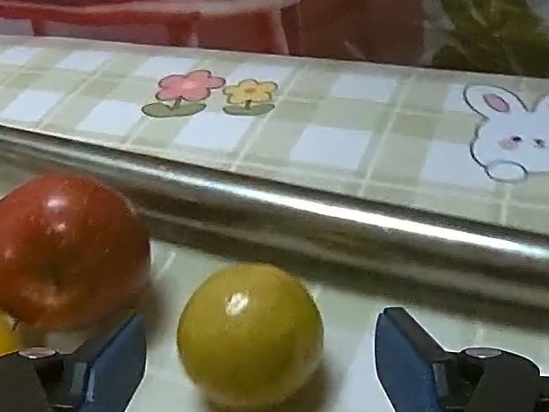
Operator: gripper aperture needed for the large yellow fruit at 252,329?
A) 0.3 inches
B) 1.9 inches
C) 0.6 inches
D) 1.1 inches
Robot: B)
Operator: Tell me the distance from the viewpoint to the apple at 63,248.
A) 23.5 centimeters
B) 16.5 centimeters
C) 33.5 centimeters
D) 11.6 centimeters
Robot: A)
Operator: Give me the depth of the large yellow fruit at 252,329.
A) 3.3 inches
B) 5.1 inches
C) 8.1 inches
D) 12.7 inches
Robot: C)
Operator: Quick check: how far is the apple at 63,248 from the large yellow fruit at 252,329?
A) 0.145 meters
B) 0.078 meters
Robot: B)
